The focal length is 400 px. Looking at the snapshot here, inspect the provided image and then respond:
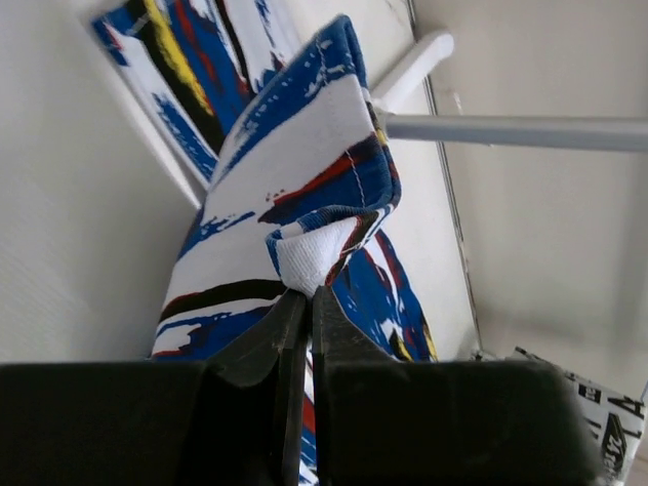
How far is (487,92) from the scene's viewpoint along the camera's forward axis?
50.4cm

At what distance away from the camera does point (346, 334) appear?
0.09 metres

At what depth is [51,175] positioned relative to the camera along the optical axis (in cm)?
23.3

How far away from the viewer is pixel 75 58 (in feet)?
0.76

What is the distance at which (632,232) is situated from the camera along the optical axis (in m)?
0.52

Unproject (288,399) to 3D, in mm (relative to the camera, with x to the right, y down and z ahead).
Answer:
(-7, 33, 83)

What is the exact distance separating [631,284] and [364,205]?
2.003 feet

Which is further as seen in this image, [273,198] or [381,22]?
[381,22]

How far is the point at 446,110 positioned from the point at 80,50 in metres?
0.46

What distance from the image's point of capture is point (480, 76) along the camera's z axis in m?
0.49

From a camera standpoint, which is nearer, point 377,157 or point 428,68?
point 377,157

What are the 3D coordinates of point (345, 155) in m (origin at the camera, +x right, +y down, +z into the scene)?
(0.008, -0.035, 0.159)

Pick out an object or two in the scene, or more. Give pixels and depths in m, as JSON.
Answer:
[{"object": "trousers", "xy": [302, 170], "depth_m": 0.170}]

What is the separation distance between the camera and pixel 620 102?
424 millimetres

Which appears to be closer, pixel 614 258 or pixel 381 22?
pixel 381 22

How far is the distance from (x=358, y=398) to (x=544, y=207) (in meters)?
0.63

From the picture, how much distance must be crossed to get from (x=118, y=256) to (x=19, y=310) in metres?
0.06

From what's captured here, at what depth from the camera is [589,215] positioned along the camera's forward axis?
1.770ft
